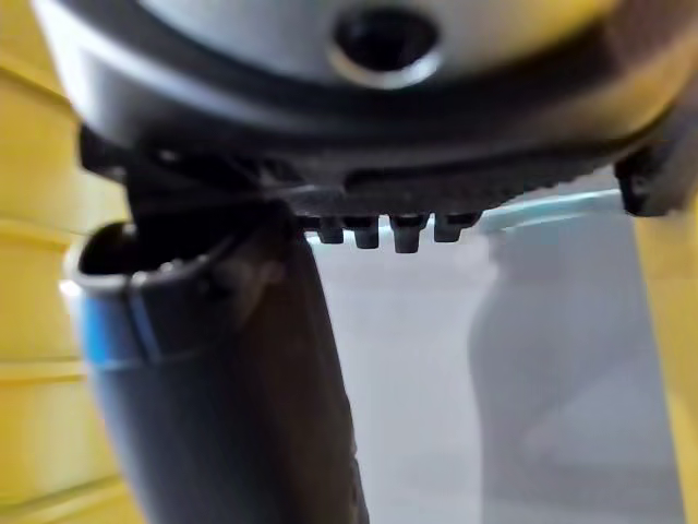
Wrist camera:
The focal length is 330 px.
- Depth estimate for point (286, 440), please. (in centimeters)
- 6.5 cm
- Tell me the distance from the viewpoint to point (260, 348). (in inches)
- 2.4 in
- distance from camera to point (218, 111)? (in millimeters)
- 49 mm
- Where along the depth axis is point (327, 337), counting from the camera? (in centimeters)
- 7.6 cm
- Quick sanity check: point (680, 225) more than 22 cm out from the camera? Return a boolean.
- false
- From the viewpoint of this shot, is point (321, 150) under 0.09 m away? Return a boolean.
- true
